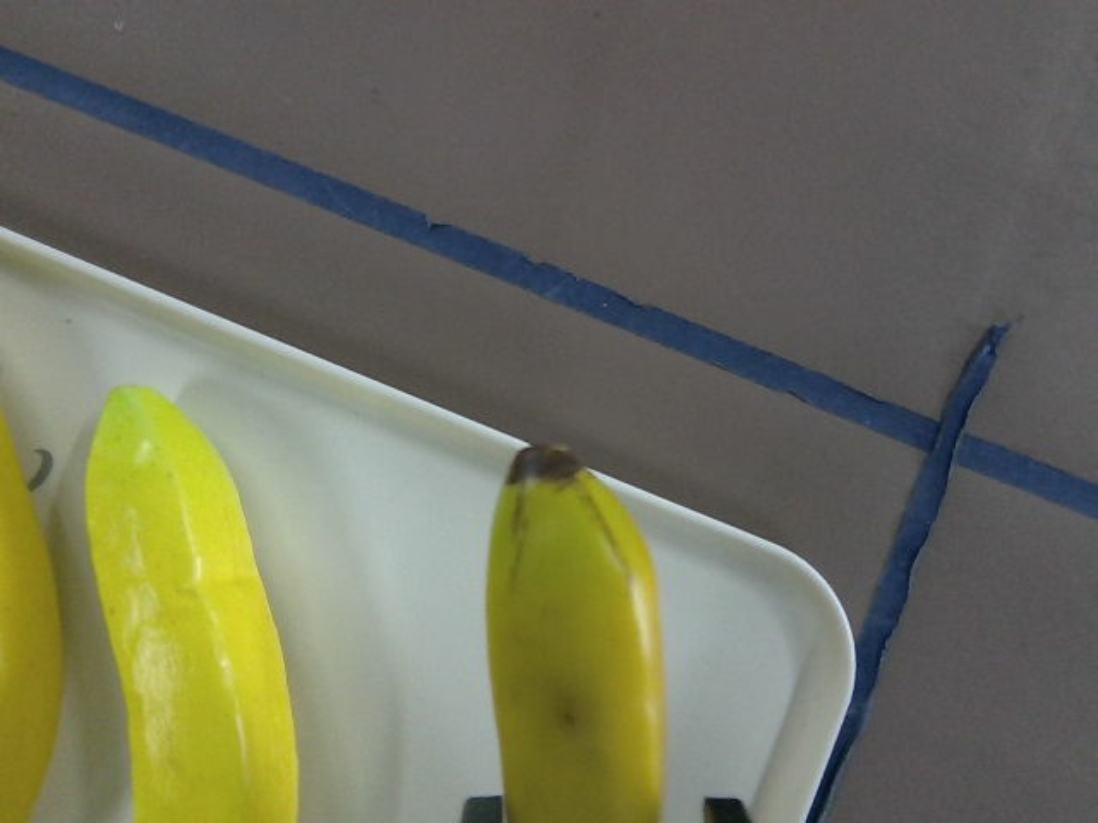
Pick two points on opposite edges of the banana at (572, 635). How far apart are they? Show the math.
Actual size: about 3.5 cm
Edges: (487, 641), (659, 630)
Size in pixels = sqrt((659 - 487)^2 + (641 - 630)^2) = 172 px
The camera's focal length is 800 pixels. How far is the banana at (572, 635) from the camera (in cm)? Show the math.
Distance from the camera = focal length * actual size / size in pixels = 800 * 3.5 / 172 = 16.3 cm
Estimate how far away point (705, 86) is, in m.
0.24
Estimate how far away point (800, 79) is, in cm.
24.1
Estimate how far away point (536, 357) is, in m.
0.24
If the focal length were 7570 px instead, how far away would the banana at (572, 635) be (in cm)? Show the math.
Distance from the camera = focal length * actual size / size in pixels = 7570 * 3.5 / 172 = 154.0 cm
